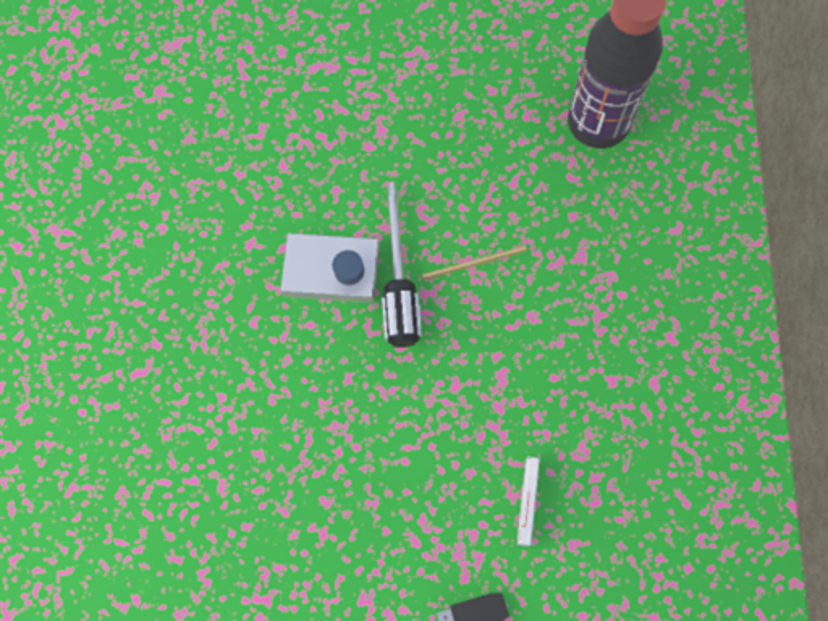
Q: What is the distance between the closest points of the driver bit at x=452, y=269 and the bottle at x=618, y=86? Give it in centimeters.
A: 9 centimeters
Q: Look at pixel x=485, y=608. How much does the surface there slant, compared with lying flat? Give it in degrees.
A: 0 degrees
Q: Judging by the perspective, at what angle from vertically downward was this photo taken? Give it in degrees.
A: 17 degrees
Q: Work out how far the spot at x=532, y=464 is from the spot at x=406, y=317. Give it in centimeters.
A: 13 centimeters
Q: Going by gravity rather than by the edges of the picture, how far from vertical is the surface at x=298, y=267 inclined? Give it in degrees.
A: 90 degrees
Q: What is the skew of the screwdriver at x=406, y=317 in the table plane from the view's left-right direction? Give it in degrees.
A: 86 degrees
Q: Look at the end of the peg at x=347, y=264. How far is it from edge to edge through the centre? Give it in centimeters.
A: 2 centimeters
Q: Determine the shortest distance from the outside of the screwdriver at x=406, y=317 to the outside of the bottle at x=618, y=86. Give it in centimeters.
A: 13 centimeters
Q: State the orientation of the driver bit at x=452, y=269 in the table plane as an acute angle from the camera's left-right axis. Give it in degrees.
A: 16 degrees
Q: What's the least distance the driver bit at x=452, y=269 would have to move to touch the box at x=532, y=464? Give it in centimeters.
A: 14 centimeters
